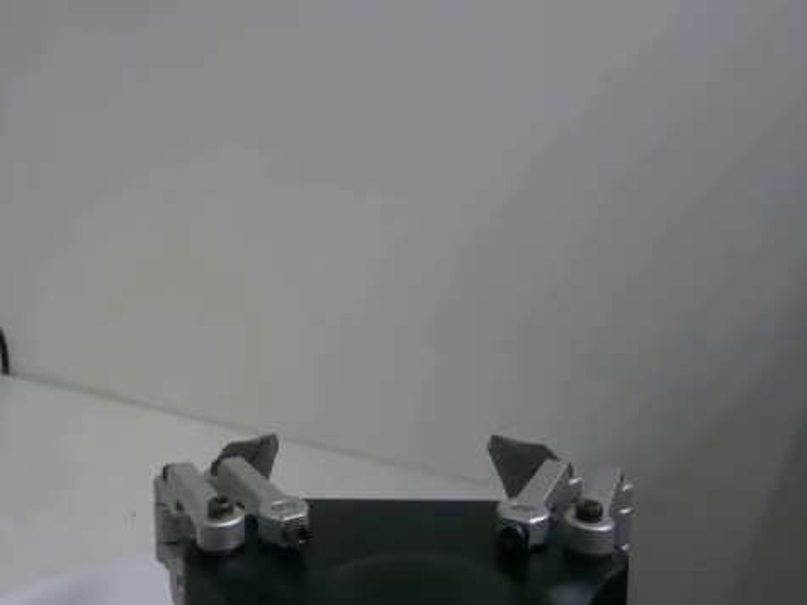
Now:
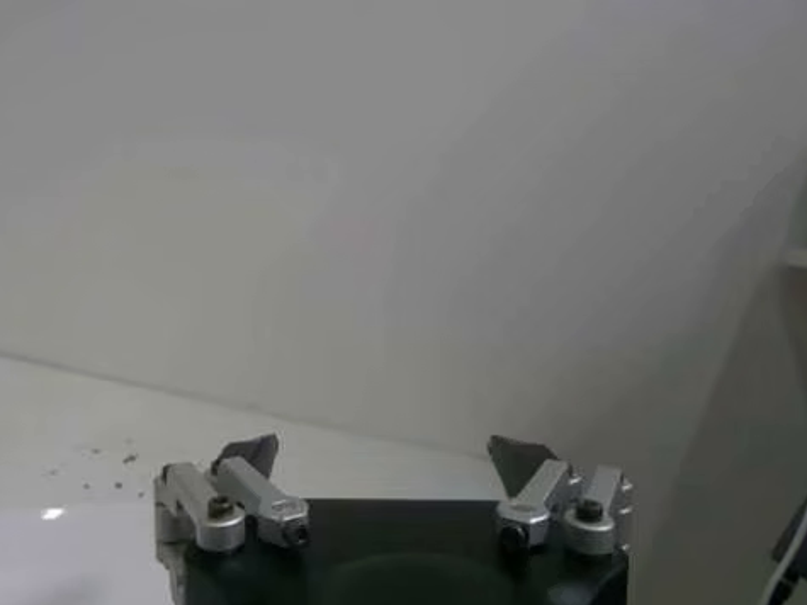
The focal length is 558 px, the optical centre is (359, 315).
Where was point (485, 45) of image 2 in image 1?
[553, 81]
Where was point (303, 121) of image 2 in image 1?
[369, 160]
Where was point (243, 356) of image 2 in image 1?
[308, 391]
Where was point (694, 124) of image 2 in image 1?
[774, 156]
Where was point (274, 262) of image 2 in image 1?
[339, 299]
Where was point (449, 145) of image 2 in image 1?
[517, 181]
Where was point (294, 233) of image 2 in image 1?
[360, 270]
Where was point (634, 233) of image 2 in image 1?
[711, 268]
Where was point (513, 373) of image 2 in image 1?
[584, 411]
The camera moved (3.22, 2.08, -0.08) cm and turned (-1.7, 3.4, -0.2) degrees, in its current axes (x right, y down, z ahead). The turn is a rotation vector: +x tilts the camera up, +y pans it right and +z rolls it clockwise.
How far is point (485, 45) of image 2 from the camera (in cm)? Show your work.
Match in image 1: (553, 81)
Lens distortion: small
Corrected for the turn = (553, 81) rotated by (1.7, -3.4, 0.2) degrees = (520, 67)
Parallax in x = 520 - 485 = 35 px
Pixels from centre = 520 - 359 = 161 px
Depth = (focal length × move right - pixels from centre × move ahead) / parallax = (558 × 3.22 - 161 × (-0.08)) / 35 = (1796.76 - (-12.88)) / 35 = 1809.64 / 35 = 51.7 cm
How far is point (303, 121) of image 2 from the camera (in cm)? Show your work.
Match in image 1: (369, 160)
Lens distortion: small
Corrected for the turn = (369, 160) rotated by (1.7, -3.4, 0.2) degrees = (336, 142)
Parallax in x = 336 - 303 = 33 px
Pixels from centre = 336 - 359 = -23 px
Depth = (focal length × move right - pixels from centre × move ahead) / parallax = (558 × 3.22 - (-23) × (-0.08)) / 33 = (1796.76 - 1.84) / 33 = 1794.92 / 33 = 54.4 cm
